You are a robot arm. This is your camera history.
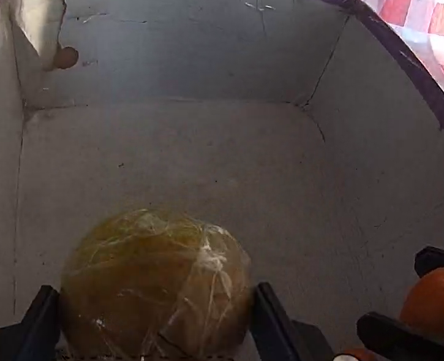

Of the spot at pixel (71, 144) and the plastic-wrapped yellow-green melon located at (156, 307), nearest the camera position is the plastic-wrapped yellow-green melon located at (156, 307).
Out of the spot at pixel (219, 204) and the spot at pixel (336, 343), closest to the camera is the spot at pixel (336, 343).
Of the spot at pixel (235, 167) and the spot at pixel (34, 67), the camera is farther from the spot at pixel (235, 167).
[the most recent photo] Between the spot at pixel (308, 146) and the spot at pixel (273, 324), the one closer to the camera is the spot at pixel (273, 324).
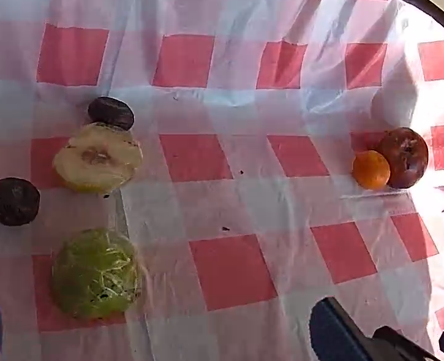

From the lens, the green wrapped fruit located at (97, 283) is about 20.4 centimeters away.
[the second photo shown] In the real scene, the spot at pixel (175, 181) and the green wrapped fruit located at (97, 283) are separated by 12.4 centimeters, point to point.
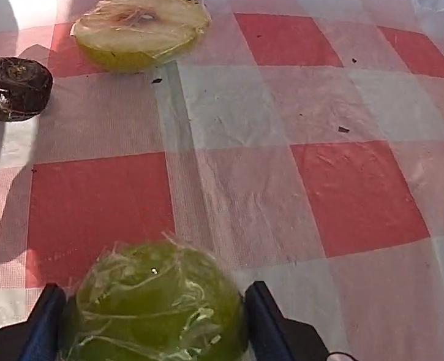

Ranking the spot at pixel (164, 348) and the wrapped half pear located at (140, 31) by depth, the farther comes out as the wrapped half pear located at (140, 31).
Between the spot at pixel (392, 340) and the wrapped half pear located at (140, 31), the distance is 16.6 centimeters.
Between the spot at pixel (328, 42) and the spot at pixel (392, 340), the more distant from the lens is the spot at pixel (328, 42).
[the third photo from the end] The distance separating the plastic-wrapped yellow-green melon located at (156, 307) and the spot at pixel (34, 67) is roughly 20.6 centimeters.
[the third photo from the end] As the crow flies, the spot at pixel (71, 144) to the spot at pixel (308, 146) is 18.2 centimeters.
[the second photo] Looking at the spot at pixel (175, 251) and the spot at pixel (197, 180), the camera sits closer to the spot at pixel (175, 251).
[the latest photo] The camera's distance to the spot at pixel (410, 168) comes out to 17.5 centimeters.
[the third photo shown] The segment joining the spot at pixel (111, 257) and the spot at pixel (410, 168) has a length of 14.9 centimeters.
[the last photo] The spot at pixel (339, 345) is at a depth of 12.2 centimeters.
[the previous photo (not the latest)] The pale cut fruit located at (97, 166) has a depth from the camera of 25.8 centimeters.
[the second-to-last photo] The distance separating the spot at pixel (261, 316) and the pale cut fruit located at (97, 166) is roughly 15.8 centimeters.
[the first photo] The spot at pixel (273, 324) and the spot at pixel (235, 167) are 18.3 centimeters apart.
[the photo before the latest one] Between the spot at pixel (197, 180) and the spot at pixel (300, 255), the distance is 10.6 centimeters.
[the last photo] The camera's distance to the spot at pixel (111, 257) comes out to 10.2 centimeters.
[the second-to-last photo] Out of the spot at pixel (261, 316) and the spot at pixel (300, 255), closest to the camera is the spot at pixel (261, 316).
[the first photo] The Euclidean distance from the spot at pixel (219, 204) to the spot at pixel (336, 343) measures 11.9 centimeters.
